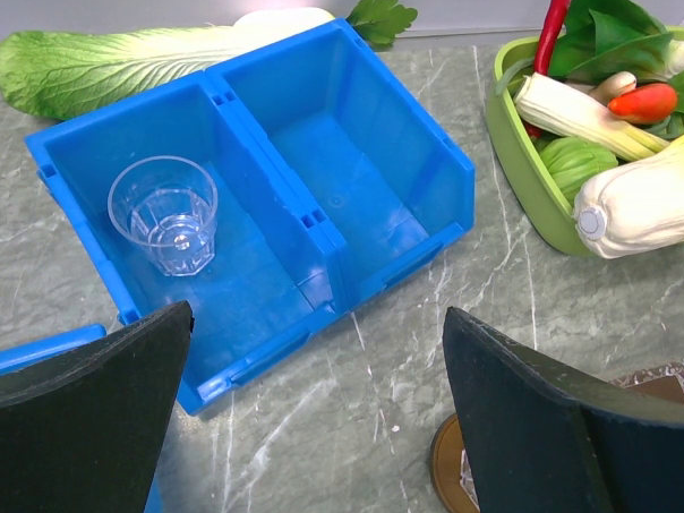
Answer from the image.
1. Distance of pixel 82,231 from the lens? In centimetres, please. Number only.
30.9
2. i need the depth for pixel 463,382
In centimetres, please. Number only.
12.6
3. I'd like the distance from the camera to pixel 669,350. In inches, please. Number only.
18.9
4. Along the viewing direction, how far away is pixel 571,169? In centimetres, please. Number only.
43.6
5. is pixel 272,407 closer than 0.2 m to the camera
No
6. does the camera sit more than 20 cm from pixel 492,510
No
